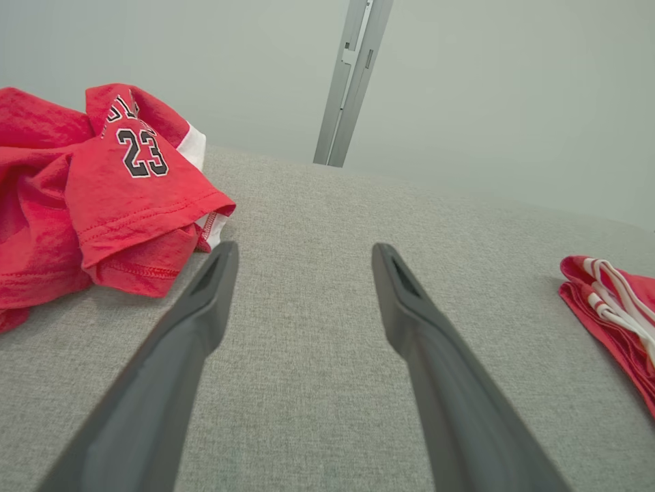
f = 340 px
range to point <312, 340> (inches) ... 8.5
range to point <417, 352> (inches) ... 3.0
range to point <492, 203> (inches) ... 19.2
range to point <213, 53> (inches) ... 24.2
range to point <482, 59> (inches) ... 26.7
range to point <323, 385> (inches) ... 7.7
